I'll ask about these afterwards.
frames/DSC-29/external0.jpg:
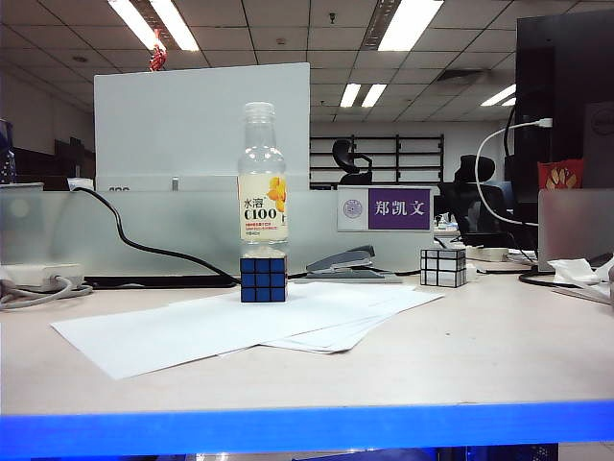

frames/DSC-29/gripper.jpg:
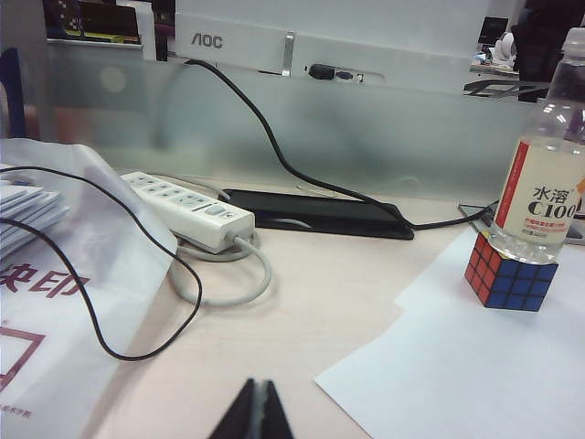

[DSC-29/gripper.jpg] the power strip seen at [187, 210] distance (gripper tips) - 368 millimetres
